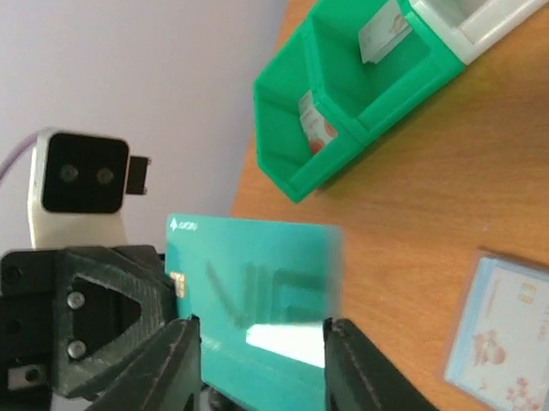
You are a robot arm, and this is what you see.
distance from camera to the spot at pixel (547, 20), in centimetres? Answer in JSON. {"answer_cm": 34}
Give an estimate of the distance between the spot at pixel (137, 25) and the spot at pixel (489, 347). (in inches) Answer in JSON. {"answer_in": 26}
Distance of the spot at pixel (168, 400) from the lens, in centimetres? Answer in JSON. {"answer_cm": 7}
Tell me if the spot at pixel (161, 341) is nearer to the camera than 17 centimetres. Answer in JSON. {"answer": true}
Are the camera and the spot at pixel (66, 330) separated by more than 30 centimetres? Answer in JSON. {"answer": false}
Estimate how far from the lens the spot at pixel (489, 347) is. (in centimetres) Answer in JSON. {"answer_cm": 31}
